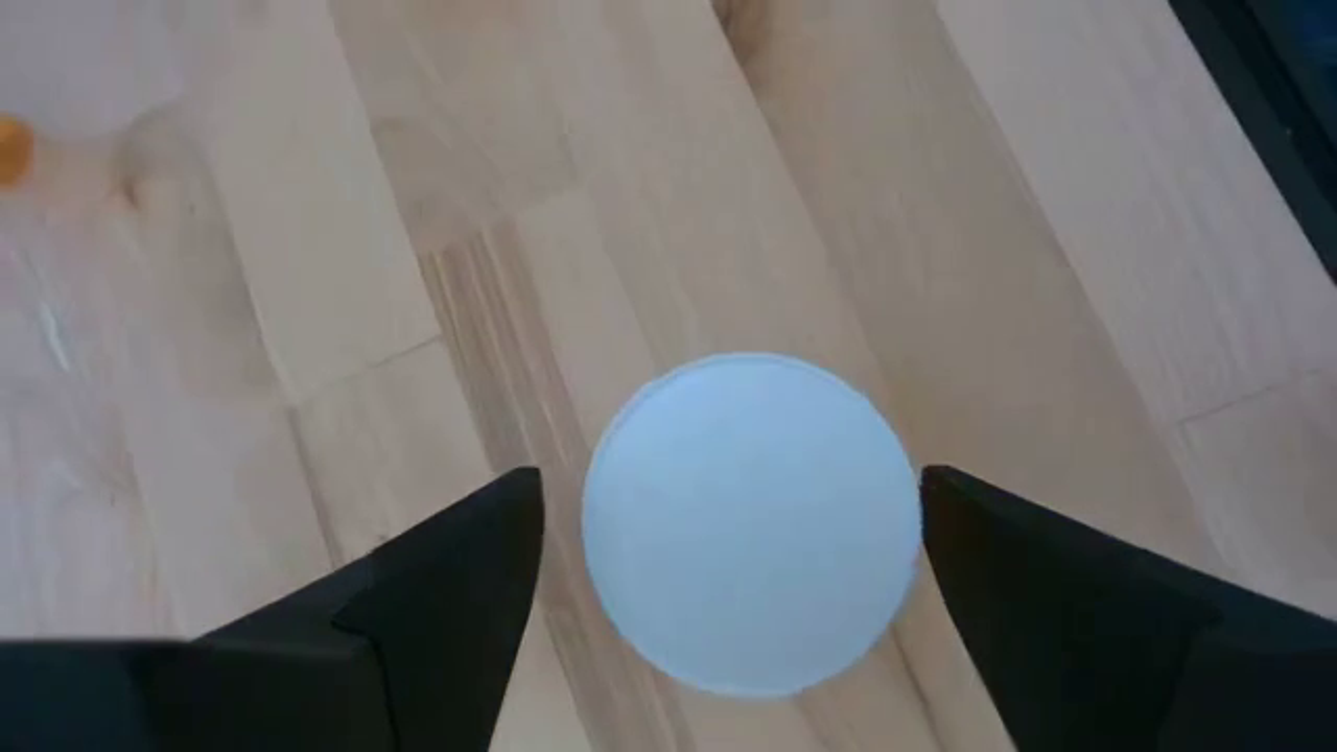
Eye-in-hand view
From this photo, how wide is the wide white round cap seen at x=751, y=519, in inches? about 1.7 inches
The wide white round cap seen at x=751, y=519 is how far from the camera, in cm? about 8.6 centimetres
